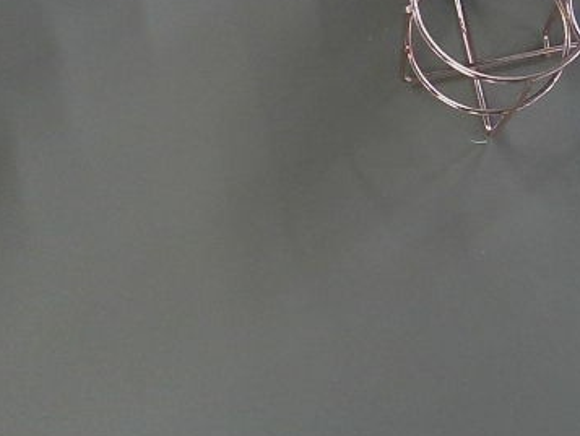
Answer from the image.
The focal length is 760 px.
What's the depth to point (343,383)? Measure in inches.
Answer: 16.8 in
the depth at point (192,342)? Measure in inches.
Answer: 17.3 in
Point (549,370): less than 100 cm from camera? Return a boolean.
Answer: True
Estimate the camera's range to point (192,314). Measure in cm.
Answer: 44.2 cm
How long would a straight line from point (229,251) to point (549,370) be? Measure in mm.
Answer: 193 mm
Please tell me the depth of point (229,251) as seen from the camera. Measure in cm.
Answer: 44.4 cm
